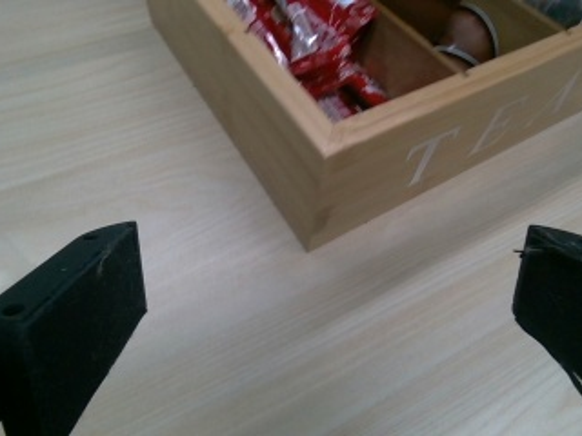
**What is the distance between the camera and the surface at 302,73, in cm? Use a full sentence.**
Along the camera's viewing axis, the surface at 302,73 is 17.9 centimetres out.

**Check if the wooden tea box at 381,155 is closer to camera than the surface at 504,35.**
Yes

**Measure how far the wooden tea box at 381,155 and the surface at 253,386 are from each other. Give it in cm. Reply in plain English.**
Straight-line distance, the wooden tea box at 381,155 to the surface at 253,386: 11.2 centimetres.

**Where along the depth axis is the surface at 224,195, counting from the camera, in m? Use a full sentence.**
The surface at 224,195 is at a depth of 0.221 metres.

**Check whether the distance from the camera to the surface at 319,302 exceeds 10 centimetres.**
Yes

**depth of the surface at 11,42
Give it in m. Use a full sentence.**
From the viewpoint of this photo, the surface at 11,42 is 0.287 metres away.

